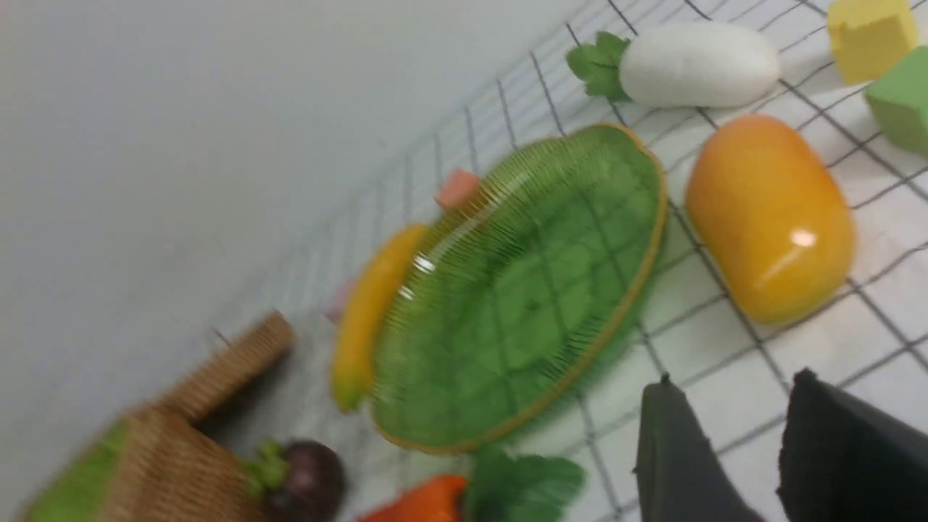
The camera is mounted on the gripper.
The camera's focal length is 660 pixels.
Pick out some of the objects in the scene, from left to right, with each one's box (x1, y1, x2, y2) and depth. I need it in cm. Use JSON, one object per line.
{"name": "brown basket", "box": [98, 406, 265, 522], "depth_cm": 47.6}
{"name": "brown basket", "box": [160, 312, 295, 423], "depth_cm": 57.2}
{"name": "yellow toy banana", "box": [331, 223, 428, 412], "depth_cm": 52.5}
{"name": "toy carrot", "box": [357, 449, 584, 522], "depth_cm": 32.5}
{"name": "green glass bowl", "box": [373, 125, 668, 454], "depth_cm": 47.0}
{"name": "white toy radish", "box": [567, 21, 782, 108], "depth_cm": 40.7}
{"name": "orange toy fruit", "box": [685, 115, 856, 324], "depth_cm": 27.9}
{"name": "yellow block", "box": [827, 0, 919, 85], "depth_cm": 34.5}

